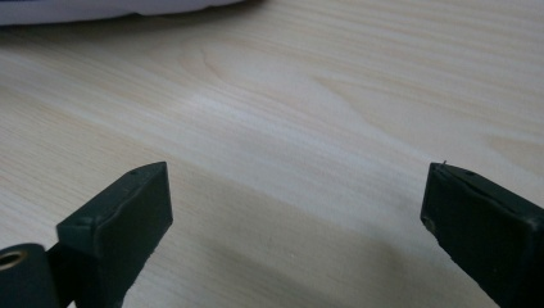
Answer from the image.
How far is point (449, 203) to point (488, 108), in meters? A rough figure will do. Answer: 0.09 meters
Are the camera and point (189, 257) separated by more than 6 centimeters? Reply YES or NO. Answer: YES
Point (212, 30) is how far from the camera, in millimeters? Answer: 170 millimeters
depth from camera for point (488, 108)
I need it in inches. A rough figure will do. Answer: 5 inches
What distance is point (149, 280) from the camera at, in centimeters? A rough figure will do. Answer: 11 centimeters
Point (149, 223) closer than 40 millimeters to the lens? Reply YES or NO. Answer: NO
